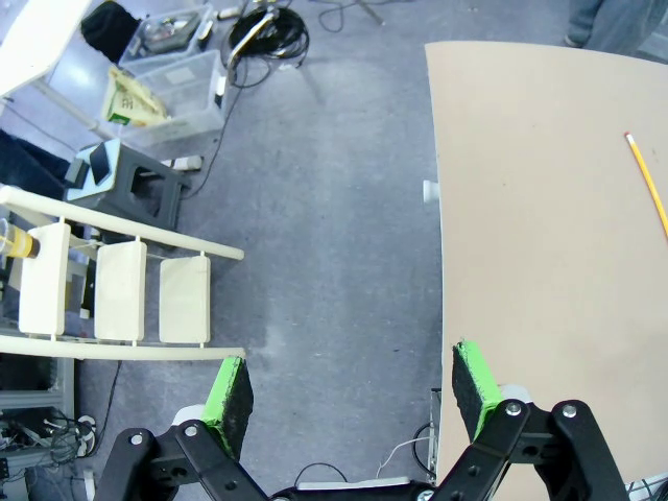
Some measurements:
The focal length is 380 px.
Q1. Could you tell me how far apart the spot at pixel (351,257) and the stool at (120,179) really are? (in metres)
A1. 0.87

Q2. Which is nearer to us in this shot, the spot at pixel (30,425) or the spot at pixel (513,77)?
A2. spot at pixel (513,77)

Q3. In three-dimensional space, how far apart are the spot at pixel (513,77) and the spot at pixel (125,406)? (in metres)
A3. 1.79

